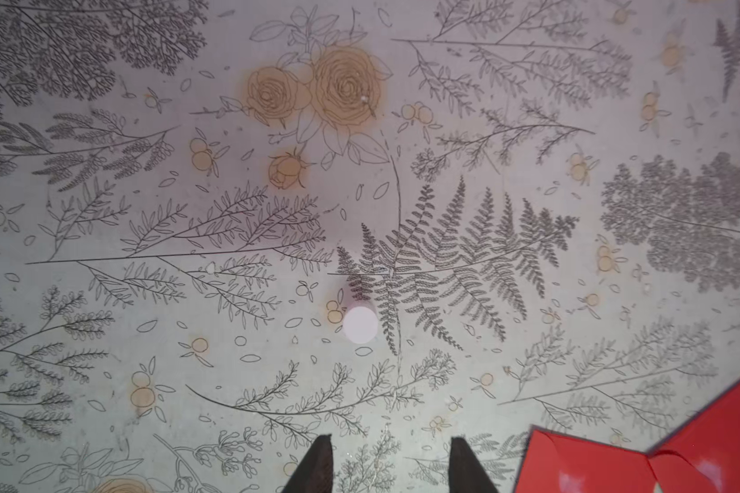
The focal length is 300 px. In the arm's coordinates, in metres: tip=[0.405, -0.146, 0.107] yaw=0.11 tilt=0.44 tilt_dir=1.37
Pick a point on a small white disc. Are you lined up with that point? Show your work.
Small white disc: at (361, 325)
Where the gripper would land: (378, 357)
Gap right in the image ≈ -0.011 m
Gap up in the image ≈ 0.023 m
Image right, in the arm's axes = (cos(yaw), sin(yaw)) = (cos(0.11), sin(0.11)) = (0.994, 0.110)
Image up, in the arm's axes = (-sin(yaw), cos(yaw)) = (-0.110, 0.994)
Move = gap right × image right + gap up × image up = -0.011 × (0.994, 0.110) + 0.023 × (-0.110, 0.994) = (-0.013, 0.022) m
Goal = tip + move = (0.405, -0.146) + (-0.013, 0.022) = (0.392, -0.124) m
Distance to move = √((-0.013)² + 0.022²) = 0.026 m
Lined up (within 0.02 m)? 0.026 ≥ 0.02, so no
